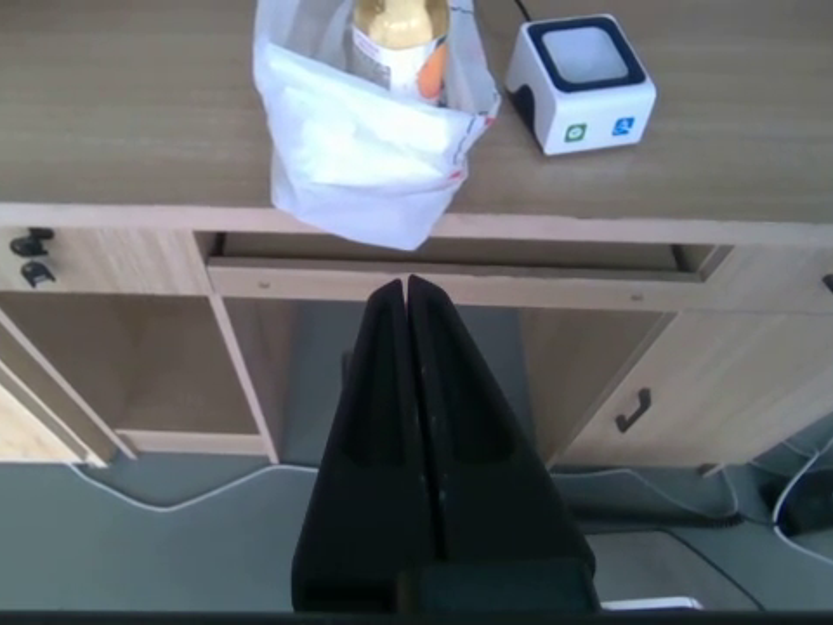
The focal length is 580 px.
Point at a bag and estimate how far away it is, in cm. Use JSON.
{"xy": [358, 120], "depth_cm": 40.8}
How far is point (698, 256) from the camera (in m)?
0.59
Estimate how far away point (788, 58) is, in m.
0.64
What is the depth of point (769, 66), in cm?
62.9
